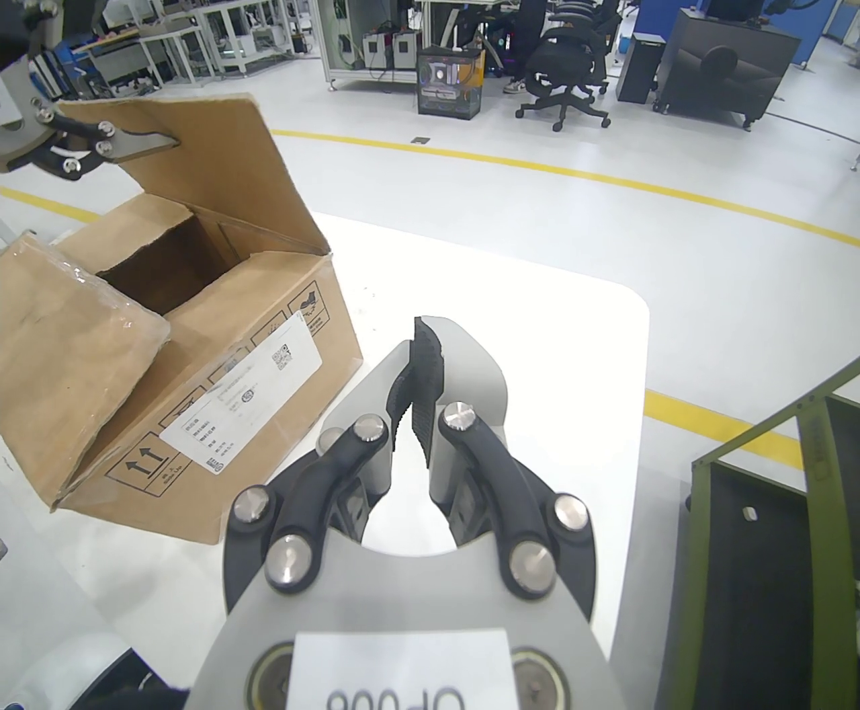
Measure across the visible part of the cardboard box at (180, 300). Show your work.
Physical span ≈ 31.5 cm
Endpoints: (180, 101), (180, 536)
Apparent span = 536 - 101 = 435 px
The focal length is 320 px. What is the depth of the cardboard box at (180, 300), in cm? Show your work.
Distance = focal length · physical span / apparent span = 320 · 31.5 / 435 = 23.2 cm
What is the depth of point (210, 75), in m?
4.025
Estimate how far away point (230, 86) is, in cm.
365.1
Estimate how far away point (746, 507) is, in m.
0.668
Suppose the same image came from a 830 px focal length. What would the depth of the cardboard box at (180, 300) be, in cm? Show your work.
Distance = focal length · physical span / apparent span = 830 · 31.5 / 435 = 60.1 cm
